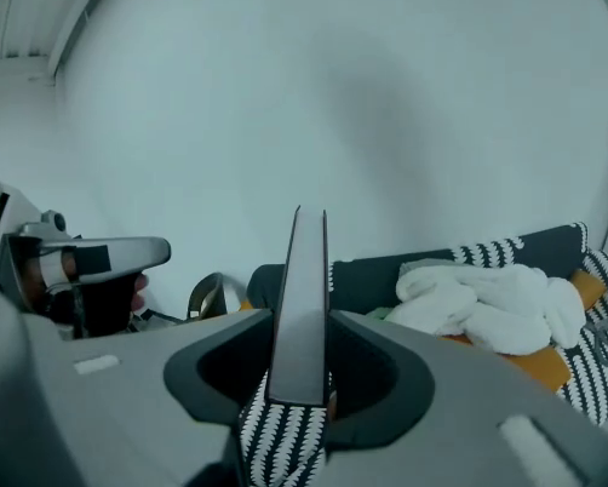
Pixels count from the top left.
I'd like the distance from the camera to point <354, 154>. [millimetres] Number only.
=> 472
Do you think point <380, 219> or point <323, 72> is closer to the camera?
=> point <323, 72>
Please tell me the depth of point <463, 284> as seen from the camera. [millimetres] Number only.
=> 424
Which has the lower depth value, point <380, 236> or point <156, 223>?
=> point <380, 236>
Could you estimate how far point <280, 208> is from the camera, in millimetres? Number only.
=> 613
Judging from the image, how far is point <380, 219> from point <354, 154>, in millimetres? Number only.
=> 216
